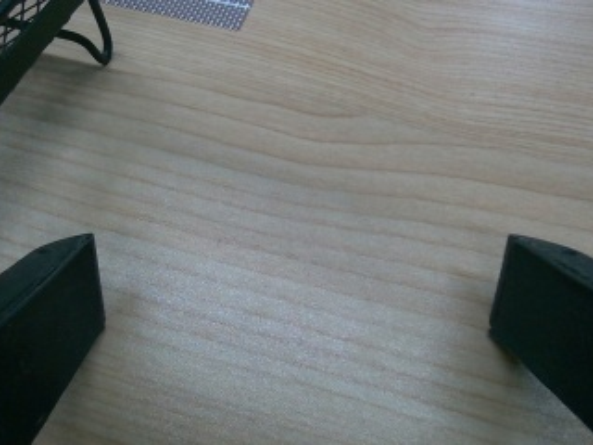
Find the depth of the spot at x=566, y=123. Use mm. Number only.
Answer:
133
How much distance separates the camera from the spot at x=258, y=299 (mm)? Number only.
Answer:
101
distance camera the spot at x=451, y=345
Use mm. Number only.
Answer:
99
What's the depth of the spot at x=262, y=312 in this frame (mm)? Number only.
Answer:
99
Compute the depth of the spot at x=514, y=119 in camera coordinates. Use mm. Number only.
Answer:
133
Say how far the spot at x=514, y=119 is from the spot at x=258, y=299. Use mm. Number only.
Answer:
99
